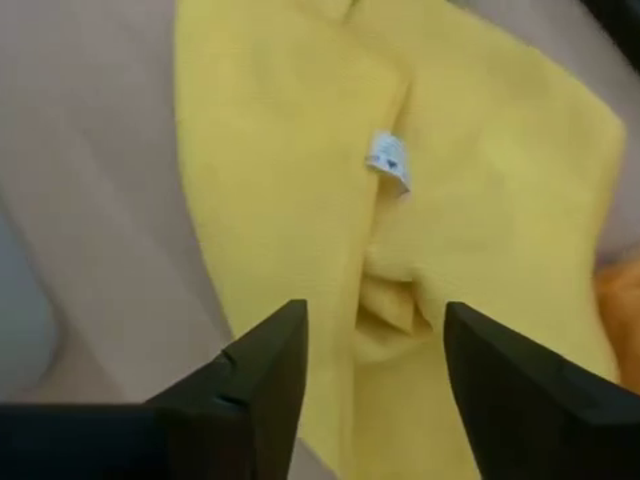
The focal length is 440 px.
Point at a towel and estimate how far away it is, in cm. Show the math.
Location: (308, 74)
Edges: (200, 240), (595, 240)
Apparent size = 595 - 200 = 395 px
Physical size ≈ 16.8 cm
Depth = focal length * physical size / apparent size = 440 * 16.8 / 395 = 18.7 cm
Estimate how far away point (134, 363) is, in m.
0.183
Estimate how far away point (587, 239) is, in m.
0.190
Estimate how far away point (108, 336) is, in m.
0.183
